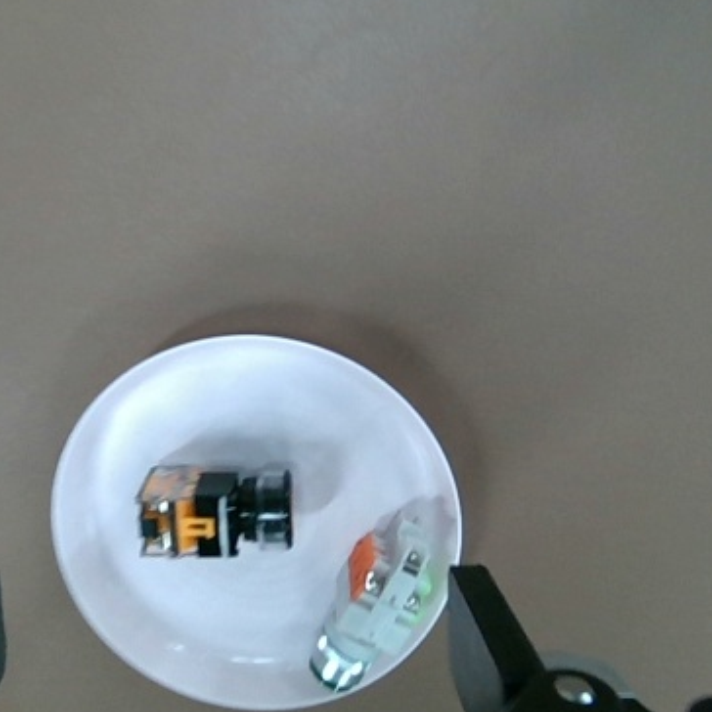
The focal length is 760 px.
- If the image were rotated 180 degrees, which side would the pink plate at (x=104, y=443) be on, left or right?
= right
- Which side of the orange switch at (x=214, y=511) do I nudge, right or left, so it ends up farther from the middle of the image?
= right
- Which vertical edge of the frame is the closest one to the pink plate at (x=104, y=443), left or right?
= left
